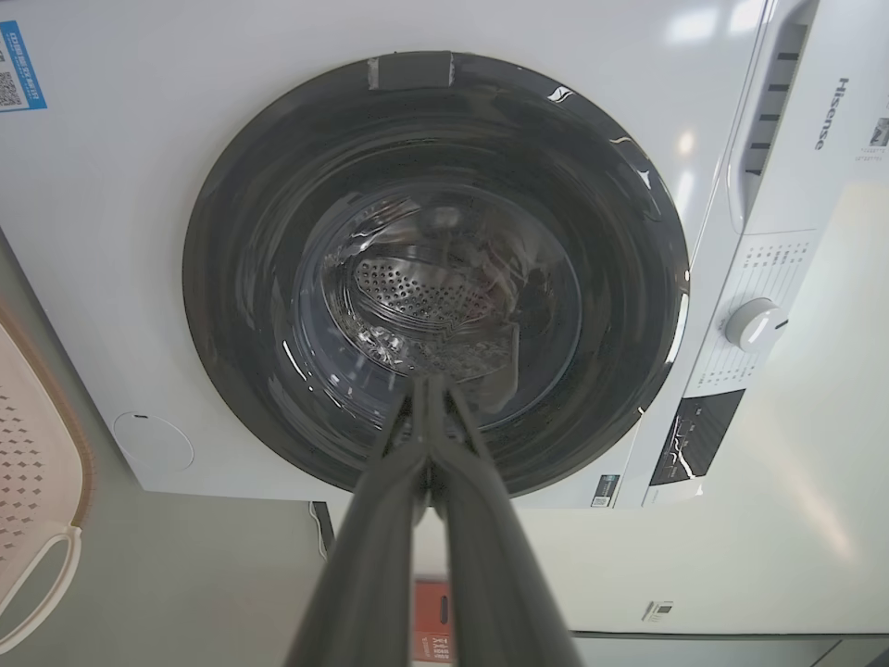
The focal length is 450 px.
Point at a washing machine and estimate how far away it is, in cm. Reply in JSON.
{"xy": [333, 197], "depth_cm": 41.1}
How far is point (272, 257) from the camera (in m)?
0.44
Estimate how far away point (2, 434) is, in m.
0.42
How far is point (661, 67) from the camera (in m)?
0.35
